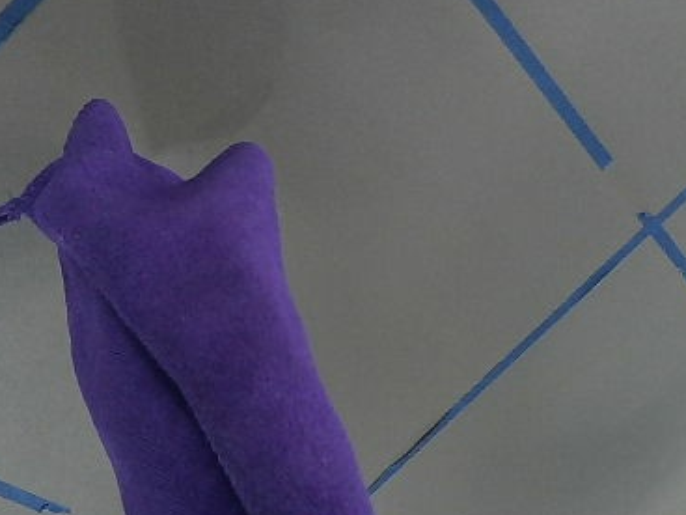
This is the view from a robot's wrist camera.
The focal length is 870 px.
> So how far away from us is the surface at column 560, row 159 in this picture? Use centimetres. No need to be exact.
~55 cm
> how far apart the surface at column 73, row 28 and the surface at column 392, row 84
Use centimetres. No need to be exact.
~17 cm
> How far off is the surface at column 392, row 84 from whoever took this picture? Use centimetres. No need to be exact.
~48 cm
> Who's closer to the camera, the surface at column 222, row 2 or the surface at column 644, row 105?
the surface at column 222, row 2
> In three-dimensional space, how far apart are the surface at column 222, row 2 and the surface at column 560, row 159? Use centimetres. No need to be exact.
~24 cm
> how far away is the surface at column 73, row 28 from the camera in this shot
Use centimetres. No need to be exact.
~40 cm
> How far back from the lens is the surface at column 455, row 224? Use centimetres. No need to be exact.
~54 cm
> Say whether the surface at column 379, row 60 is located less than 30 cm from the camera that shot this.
no
